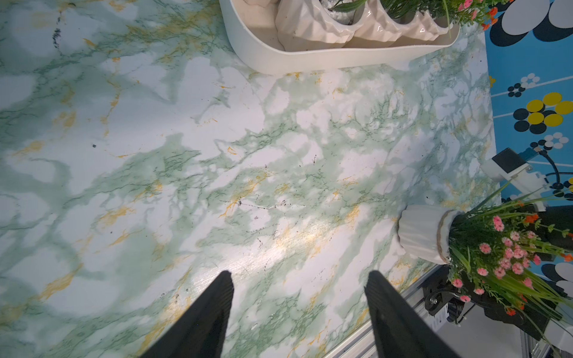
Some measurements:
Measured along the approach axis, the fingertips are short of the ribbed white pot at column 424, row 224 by 8.2 inches.
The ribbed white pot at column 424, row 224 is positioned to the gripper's right.
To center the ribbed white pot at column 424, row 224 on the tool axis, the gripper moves 8.9 inches right and 6.0 inches down.
